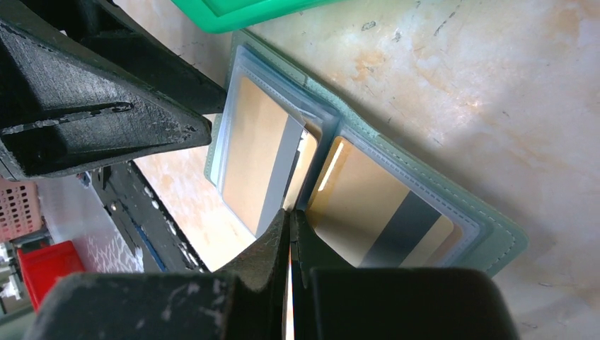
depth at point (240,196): 17.7 centimeters
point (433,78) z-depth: 10.6 centimeters
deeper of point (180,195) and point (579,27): Point (180,195)
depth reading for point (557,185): 9.1 centimeters
